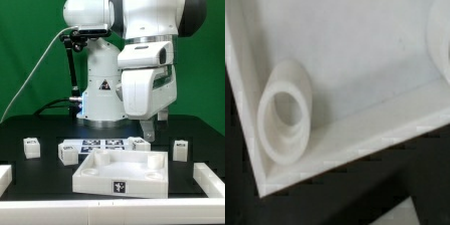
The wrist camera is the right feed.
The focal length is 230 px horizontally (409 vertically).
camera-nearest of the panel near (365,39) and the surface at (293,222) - The panel near (365,39)
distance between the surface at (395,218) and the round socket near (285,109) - 99 millimetres
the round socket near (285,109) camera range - 166 millimetres
